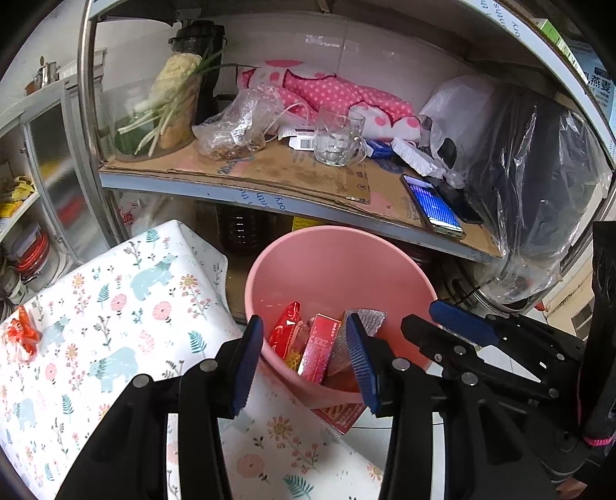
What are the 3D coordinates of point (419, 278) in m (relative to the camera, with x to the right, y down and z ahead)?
(0.146, 0.022, 0.281)

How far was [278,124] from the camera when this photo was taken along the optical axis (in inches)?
15.74

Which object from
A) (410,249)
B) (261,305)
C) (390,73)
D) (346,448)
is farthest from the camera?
(410,249)

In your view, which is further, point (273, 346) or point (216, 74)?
point (216, 74)

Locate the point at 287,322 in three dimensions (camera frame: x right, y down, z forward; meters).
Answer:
(-0.032, 0.098, 0.371)

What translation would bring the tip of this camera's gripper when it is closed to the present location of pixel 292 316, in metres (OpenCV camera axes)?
(-0.024, 0.057, 0.250)

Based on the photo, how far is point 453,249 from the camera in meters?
0.359

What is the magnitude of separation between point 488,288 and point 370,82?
577 mm

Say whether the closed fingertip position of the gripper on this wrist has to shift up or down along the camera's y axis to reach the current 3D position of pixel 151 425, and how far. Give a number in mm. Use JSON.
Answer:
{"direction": "down", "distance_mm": 17}

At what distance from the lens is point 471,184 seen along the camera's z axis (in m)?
0.387

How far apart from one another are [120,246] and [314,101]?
1.601 ft

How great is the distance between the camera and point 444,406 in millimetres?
62

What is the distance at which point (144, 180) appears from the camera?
1.099ft

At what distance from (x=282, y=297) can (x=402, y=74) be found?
619 mm

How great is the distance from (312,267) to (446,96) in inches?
18.89

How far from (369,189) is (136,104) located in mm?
439

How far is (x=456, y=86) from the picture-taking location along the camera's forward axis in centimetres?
33.8

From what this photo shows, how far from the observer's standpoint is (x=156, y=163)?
333 millimetres

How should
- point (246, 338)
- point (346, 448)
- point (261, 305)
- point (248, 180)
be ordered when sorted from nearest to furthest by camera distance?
point (246, 338) < point (346, 448) < point (261, 305) < point (248, 180)

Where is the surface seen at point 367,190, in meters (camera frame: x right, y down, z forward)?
(0.095, -0.109, 0.347)

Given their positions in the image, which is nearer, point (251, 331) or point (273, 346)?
point (251, 331)

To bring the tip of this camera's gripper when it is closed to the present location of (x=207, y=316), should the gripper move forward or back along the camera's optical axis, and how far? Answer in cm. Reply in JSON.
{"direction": "forward", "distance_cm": 7.5}

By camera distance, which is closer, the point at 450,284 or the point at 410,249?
the point at 450,284

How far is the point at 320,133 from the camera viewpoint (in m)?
0.344

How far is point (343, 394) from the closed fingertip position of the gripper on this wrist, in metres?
0.090

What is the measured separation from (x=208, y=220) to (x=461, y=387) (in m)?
0.777

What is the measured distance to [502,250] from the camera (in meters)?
0.328
